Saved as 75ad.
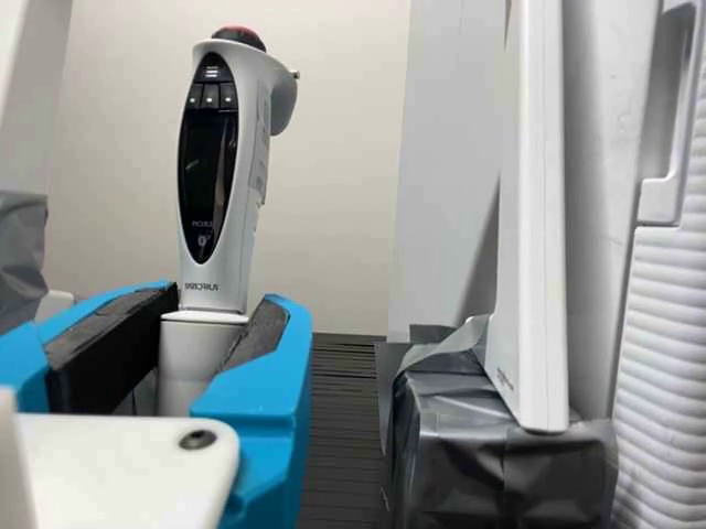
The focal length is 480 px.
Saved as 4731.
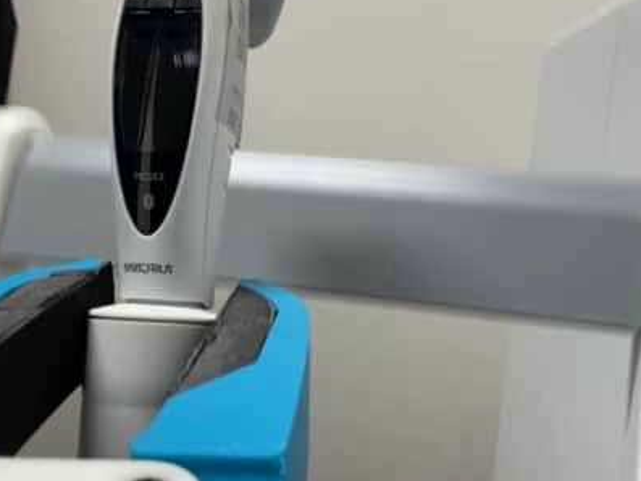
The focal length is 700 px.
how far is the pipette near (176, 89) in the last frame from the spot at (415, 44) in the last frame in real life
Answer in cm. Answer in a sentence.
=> That's roughly 80.6 centimeters.
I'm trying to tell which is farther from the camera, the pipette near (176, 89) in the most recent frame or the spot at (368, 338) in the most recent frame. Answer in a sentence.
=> The spot at (368, 338) in the most recent frame lies farther out.
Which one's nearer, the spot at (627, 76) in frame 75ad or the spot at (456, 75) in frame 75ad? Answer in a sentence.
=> The spot at (627, 76) in frame 75ad is closest.
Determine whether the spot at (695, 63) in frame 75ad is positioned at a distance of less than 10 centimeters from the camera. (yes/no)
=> No.
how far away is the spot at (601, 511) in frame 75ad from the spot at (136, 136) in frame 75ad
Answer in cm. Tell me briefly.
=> Roughly 95.8 centimeters.
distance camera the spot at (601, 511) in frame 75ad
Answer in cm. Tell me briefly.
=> About 21.3 centimeters from the camera.
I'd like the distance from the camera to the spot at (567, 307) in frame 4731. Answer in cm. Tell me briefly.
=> Estimated at 23.2 centimeters.
